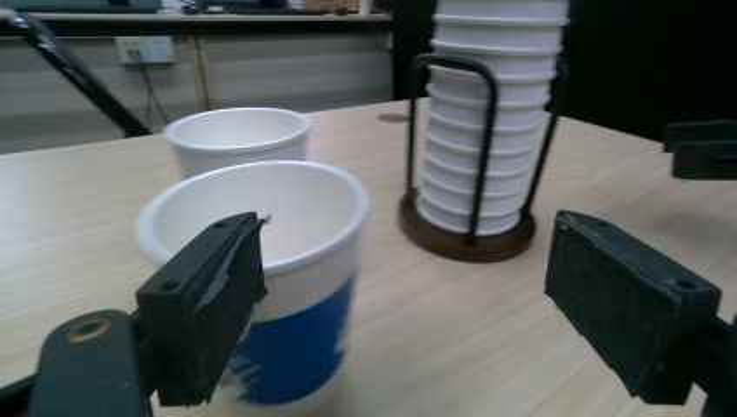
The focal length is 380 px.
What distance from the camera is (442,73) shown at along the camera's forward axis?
0.232 meters

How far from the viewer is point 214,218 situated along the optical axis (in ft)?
0.545

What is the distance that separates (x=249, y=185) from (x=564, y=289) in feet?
0.446

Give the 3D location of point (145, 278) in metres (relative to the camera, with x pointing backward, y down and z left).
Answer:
(-0.237, 0.044, 0.141)

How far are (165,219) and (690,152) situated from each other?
289mm

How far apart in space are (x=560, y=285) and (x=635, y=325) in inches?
0.84

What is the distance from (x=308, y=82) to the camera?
1.763 m

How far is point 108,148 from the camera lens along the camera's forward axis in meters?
0.431

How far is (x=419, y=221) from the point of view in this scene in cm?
28.1

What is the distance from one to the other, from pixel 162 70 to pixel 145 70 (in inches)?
2.29

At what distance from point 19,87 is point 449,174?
155.8 cm

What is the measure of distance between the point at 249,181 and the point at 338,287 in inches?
2.85

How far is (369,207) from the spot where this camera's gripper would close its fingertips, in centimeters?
21.2

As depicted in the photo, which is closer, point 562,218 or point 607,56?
point 562,218

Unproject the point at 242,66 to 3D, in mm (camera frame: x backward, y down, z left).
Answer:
(-1564, -592, 528)

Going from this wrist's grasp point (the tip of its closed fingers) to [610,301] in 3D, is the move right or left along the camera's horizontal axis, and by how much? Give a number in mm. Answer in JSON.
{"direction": "right", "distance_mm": 35}

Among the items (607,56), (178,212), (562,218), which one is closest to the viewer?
(562,218)

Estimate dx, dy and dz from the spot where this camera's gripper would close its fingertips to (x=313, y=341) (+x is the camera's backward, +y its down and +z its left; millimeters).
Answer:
(-21, 40, 29)

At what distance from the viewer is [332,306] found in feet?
0.437

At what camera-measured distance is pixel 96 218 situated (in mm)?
299

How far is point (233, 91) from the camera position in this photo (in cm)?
158.2

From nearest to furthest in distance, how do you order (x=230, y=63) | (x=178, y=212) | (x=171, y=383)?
(x=171, y=383) < (x=178, y=212) < (x=230, y=63)

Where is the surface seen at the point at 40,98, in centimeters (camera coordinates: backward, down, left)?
(-124.2, -36.8, 109.0)

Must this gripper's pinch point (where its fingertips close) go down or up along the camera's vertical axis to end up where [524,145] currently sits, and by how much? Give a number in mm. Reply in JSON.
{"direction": "up", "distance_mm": 48}

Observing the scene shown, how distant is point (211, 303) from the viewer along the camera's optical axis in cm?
6.5

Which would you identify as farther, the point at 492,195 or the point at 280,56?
the point at 280,56
